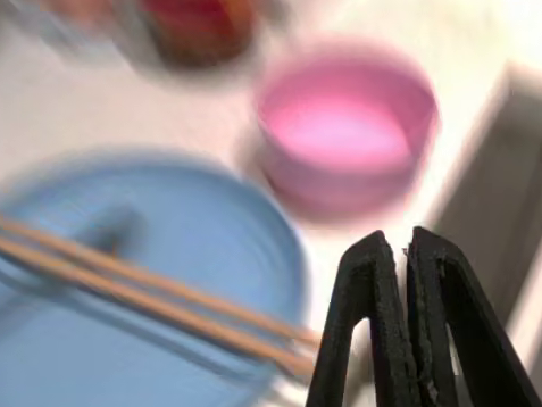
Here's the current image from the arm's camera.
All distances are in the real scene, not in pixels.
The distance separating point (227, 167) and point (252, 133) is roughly 3.9 cm.
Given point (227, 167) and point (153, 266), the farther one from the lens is point (227, 167).
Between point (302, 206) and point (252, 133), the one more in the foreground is point (302, 206).
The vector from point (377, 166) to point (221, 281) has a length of 11.5 cm.
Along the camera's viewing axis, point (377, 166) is 43.9 cm out.
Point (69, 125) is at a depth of 56.5 cm.
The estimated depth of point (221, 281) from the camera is 43.9 cm.
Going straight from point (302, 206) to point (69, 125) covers 20.0 cm.
